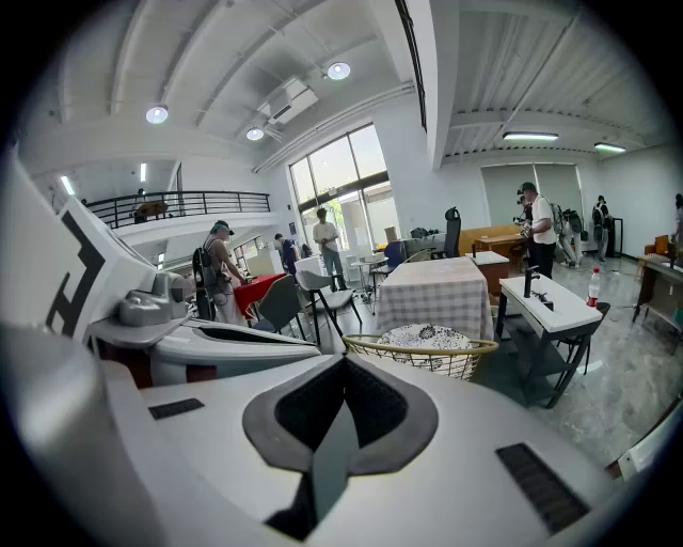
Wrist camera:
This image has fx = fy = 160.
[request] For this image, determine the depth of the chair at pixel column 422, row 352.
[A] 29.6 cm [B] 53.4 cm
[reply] A
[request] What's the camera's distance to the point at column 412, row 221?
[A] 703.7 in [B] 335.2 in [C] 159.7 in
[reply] C
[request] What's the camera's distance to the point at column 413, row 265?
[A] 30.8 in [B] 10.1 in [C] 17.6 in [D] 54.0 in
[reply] D
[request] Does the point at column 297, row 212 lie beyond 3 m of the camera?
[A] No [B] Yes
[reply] B
